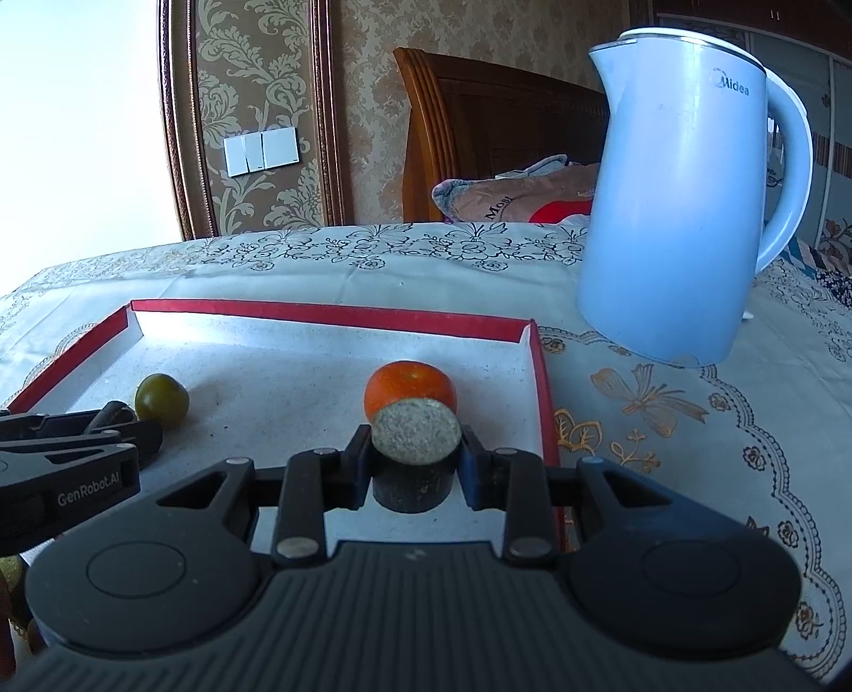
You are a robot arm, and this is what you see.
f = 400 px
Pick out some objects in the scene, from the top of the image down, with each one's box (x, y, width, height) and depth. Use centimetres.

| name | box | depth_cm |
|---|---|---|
| light blue electric kettle | [578, 28, 235, 338] | 20.8 |
| brown wooden headboard | [394, 47, 215, 174] | 104.7 |
| white light switch | [261, 127, 38, 42] | 79.0 |
| white light switch | [243, 133, 25, 39] | 75.7 |
| white light switch | [223, 135, 26, 42] | 74.3 |
| white red-rimmed tray | [10, 299, 548, 252] | 23.0 |
| green cherry tomato | [135, 373, 55, 57] | 18.3 |

